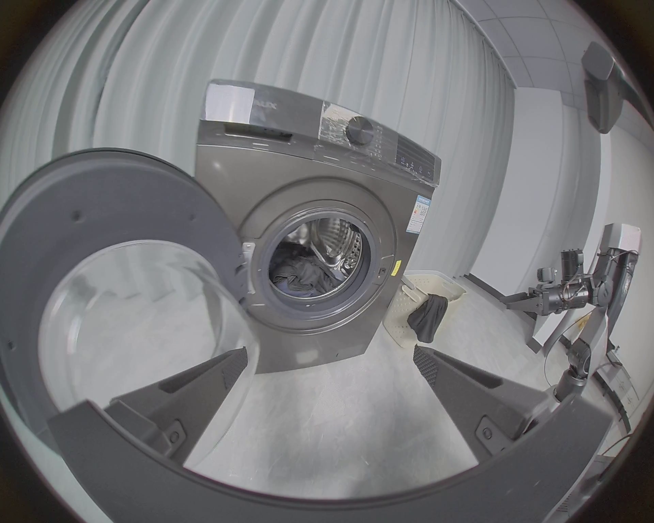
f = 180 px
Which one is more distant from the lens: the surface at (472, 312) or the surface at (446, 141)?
the surface at (472, 312)
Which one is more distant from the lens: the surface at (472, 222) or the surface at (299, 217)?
the surface at (472, 222)
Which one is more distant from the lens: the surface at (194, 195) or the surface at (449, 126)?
the surface at (449, 126)
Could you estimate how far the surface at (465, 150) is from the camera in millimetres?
around 1033 mm
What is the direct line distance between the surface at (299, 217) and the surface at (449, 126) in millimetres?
around 1346 mm
